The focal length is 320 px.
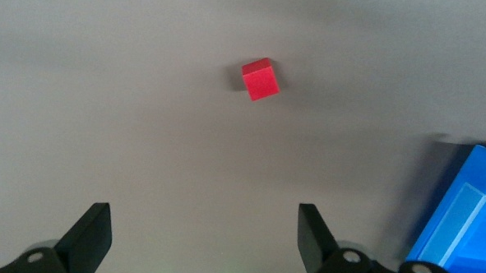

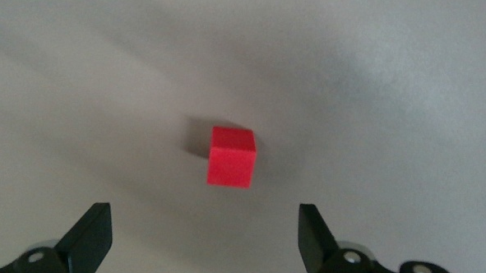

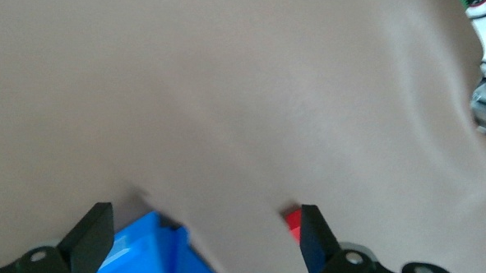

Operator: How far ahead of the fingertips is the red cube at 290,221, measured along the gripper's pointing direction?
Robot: about 34.9 centimetres
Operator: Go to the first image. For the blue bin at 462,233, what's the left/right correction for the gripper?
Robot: right: 31.6 centimetres
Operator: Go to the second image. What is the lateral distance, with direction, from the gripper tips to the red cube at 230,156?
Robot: right: 1.4 centimetres
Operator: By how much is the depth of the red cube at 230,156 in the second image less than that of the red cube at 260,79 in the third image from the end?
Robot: 12.7 centimetres
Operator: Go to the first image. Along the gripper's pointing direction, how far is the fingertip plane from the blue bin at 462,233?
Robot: about 23.5 centimetres
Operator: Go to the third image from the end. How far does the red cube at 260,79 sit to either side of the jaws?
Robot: right: 5.0 centimetres
